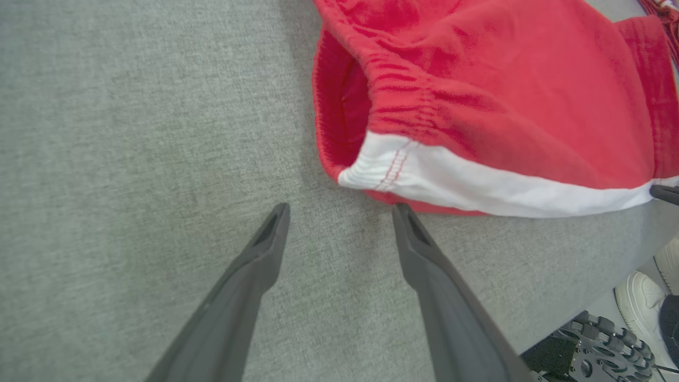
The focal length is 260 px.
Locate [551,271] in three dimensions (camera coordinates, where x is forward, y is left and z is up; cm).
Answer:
(14.1, -12.1, -5.0)

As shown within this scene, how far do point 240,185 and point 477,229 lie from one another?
113mm

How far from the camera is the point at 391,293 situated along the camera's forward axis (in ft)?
0.360

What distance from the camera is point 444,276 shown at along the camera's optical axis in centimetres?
6.7

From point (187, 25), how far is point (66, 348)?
0.420 feet

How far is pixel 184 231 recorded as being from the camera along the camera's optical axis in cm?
9.3

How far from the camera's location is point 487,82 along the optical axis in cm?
13.8

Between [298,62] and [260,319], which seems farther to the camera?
[298,62]

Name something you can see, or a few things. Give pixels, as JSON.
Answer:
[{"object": "white shoe", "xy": [644, 296]}]

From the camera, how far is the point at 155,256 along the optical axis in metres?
0.089

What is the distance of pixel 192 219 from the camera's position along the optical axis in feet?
0.310

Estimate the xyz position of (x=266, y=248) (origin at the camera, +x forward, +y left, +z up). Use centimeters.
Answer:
(7.8, 2.2, -2.0)

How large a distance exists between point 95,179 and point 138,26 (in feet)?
0.216

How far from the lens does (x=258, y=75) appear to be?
0.111m

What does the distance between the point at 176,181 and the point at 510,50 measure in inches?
7.40

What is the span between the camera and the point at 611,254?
0.527 ft

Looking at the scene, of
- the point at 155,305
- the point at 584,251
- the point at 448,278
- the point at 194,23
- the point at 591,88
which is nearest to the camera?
the point at 448,278

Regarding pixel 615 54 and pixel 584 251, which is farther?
pixel 615 54
